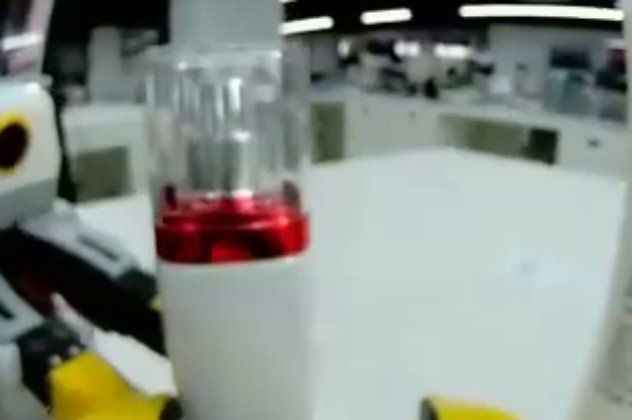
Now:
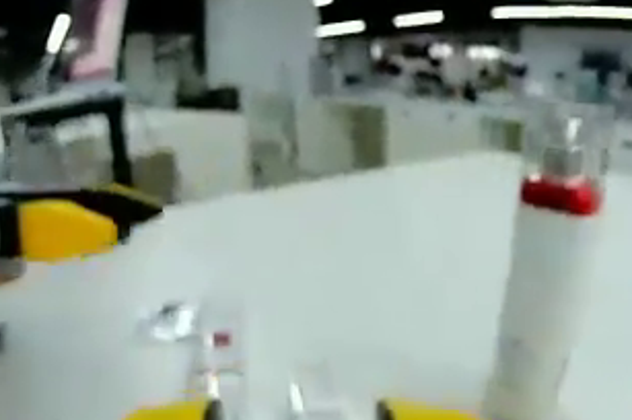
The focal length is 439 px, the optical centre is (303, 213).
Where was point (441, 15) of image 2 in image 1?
[409, 13]
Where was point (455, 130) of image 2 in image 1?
[417, 127]
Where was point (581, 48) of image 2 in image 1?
[550, 47]
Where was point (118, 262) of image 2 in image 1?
hidden
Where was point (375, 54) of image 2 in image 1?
[342, 51]
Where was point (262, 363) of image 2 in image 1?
hidden
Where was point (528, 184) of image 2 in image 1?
moved
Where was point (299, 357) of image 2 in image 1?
[155, 375]
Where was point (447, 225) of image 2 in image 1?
[370, 226]
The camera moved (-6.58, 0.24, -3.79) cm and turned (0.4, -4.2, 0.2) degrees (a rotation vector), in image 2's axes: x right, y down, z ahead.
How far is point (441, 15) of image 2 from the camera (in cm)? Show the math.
Same point in image 1: (409, 13)
Lens distortion: too large to triangulate
Estimated depth ≈ 476.7 cm
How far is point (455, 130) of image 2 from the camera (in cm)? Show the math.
Same point in image 1: (417, 127)
Lens distortion: too large to triangulate
Estimated depth ≈ 273.7 cm
